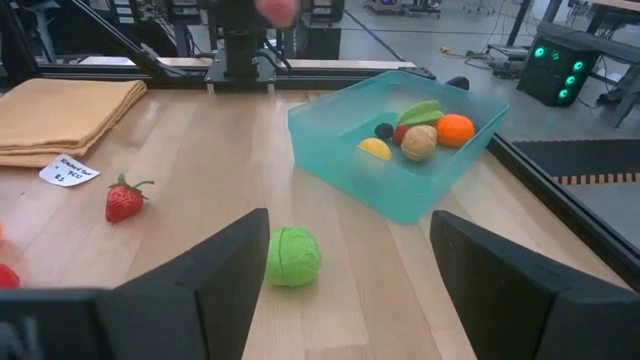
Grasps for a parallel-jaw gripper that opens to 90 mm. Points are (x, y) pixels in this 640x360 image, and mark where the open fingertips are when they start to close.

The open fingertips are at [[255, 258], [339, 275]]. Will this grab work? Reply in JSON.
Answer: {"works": true}

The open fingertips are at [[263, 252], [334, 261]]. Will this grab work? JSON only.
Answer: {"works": true}

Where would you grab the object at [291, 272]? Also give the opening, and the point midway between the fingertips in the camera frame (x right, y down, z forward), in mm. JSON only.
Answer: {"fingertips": [[262, 266], [332, 267]], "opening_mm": 59, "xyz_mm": [-18, 76, 273]}

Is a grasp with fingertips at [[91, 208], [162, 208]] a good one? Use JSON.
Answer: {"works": true}

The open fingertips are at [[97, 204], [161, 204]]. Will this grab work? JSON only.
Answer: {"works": true}

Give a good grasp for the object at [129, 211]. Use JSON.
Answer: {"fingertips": [[92, 219], [157, 198]]}

